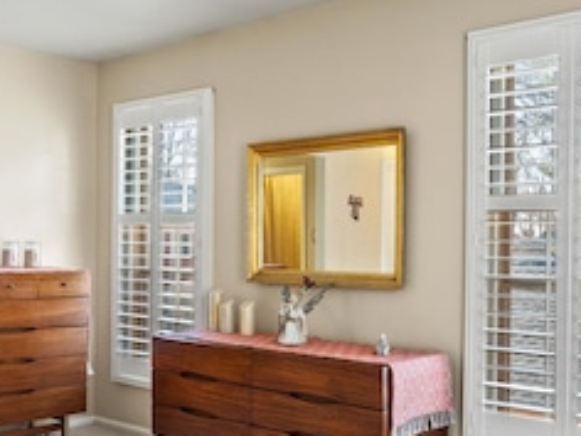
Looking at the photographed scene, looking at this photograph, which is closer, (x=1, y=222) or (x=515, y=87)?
(x=515, y=87)

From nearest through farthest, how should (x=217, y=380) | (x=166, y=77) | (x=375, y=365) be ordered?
1. (x=375, y=365)
2. (x=217, y=380)
3. (x=166, y=77)

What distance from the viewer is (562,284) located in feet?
10.8

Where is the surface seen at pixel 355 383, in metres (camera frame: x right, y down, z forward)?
(0.29, 0.73, 3.45)

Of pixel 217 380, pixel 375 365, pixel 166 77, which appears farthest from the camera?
pixel 166 77

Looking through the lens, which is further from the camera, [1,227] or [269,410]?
[1,227]

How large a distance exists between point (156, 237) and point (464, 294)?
239 cm

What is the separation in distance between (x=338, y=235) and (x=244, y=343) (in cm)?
75

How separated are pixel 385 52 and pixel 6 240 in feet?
9.43

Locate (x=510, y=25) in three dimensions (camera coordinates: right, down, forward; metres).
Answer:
(0.99, -0.85, 3.58)

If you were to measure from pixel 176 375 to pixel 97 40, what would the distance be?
2311 millimetres

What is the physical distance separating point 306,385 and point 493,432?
34.8 inches

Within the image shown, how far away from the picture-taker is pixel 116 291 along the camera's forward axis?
5627 millimetres

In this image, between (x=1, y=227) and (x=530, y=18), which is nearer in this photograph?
(x=530, y=18)

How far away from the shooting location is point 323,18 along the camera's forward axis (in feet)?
14.5

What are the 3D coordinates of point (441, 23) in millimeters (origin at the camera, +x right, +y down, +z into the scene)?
(736, -929, 3861)

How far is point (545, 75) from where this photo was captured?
11.3ft

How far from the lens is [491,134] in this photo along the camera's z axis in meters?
3.62

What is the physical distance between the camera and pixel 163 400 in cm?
437

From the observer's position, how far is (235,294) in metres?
4.82

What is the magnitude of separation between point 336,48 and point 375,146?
0.64 m

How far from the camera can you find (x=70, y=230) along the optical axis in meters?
5.77

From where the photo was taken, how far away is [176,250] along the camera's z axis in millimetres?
5210
